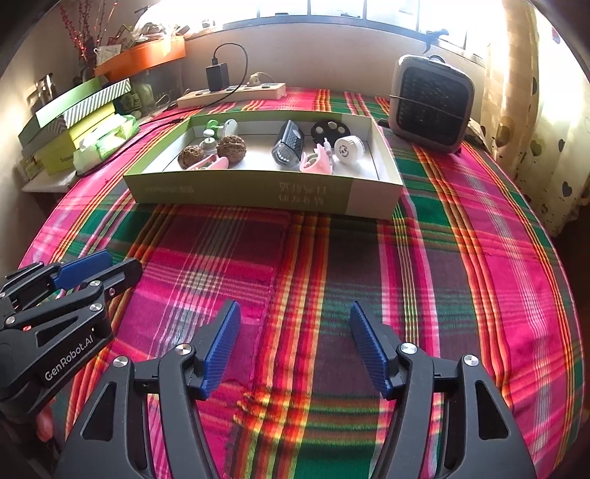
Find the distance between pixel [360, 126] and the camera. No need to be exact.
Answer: Close to 9 inches.
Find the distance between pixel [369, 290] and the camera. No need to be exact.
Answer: Close to 5 inches.
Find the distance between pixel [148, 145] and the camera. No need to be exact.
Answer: Close to 11 inches.
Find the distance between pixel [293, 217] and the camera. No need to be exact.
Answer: Close to 7 inches.
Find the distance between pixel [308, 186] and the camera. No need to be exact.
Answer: Close to 6 inches.
